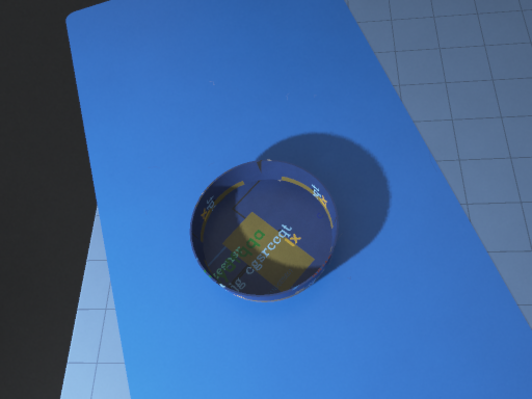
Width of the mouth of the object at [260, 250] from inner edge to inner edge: 0.12 metres
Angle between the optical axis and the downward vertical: 28°
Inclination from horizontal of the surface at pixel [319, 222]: 0°
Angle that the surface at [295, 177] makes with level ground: 81°
